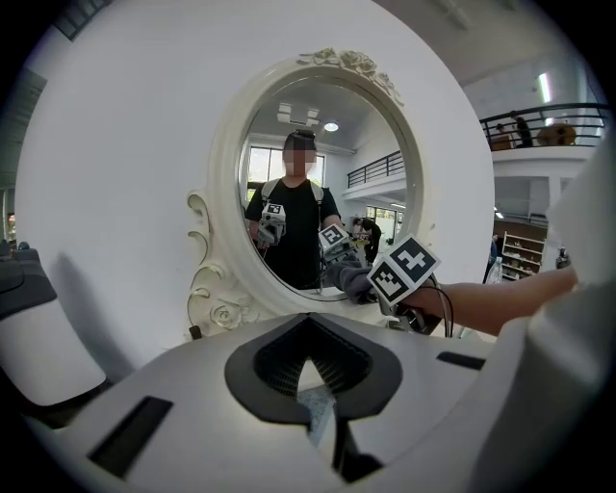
- I'm wondering how far the cloth at [352, 281] is from point [223, 124]. Measure in inches. Leave out the unit.
= 15.3
- Between point [209, 296] and point [226, 161], which is at greater depth?
= point [209, 296]
- What's the z-distance of the cloth at [352, 281] from the camera? Measure in inches. Leave out the unit.
= 11.6
- How far off is point [236, 121] from whoever took this picture? Measure in inches. Leave out the unit.
= 7.6
- Which one's nearer, point [223, 124] or point [262, 307]?
= point [223, 124]
- Camera distance of point [244, 304]? Measure in inches. Leave out the unit.
= 10.3
- How distant is point [244, 304] from point [236, 121]? Measure in inches. Leave out the unit.
= 13.4
- Would you say point [217, 332] lies more than 20 inches from where the camera is? Return a boolean.
= False
